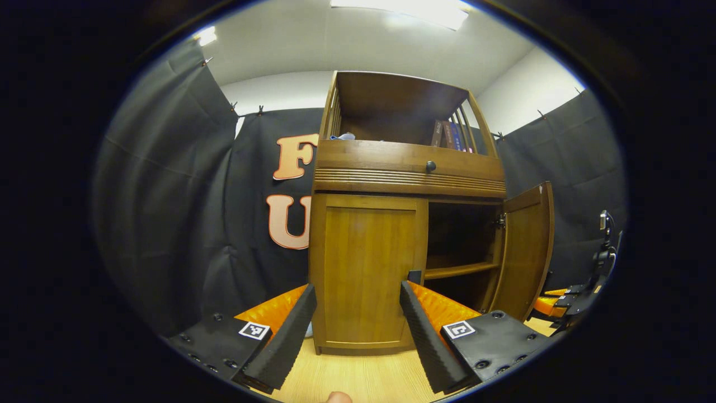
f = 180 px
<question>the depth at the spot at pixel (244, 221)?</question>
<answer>85.7 cm.</answer>
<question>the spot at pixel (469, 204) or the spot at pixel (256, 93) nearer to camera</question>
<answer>The spot at pixel (469, 204) is nearer the lens.</answer>
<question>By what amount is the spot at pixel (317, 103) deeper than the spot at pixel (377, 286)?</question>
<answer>Around 73.9 cm, I think.</answer>
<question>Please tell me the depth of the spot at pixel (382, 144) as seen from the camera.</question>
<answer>That's 42.6 cm.</answer>
